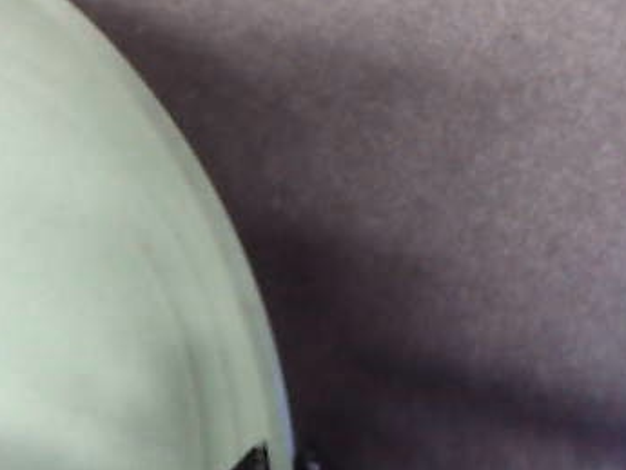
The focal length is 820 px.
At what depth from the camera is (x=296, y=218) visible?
0.684ft

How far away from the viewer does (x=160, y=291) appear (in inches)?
5.95

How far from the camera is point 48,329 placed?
163 mm

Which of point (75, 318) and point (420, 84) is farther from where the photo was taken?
point (420, 84)

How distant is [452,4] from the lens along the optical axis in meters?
0.20

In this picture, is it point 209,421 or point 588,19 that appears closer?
point 209,421

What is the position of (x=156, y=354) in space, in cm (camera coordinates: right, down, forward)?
(-3.0, 2.3, 15.4)

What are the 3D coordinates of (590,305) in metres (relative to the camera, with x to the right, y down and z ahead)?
(0.061, 0.016, 0.182)

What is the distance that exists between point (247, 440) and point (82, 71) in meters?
0.07

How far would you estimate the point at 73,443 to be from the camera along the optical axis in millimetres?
162

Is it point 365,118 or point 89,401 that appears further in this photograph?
point 365,118

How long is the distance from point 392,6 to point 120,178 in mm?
93

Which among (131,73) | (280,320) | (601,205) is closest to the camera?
(131,73)

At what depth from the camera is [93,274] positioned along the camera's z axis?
6.19 inches

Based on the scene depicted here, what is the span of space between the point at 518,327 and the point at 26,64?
116mm

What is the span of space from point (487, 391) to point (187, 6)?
0.426 ft

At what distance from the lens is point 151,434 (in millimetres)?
156

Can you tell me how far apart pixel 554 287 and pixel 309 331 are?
0.06 metres

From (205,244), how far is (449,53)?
93 mm

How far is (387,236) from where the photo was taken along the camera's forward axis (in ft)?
0.66

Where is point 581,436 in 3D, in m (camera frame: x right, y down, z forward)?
(0.058, 0.044, 0.178)

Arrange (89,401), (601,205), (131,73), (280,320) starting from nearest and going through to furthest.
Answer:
(131,73), (89,401), (601,205), (280,320)

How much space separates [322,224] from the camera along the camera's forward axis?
206mm
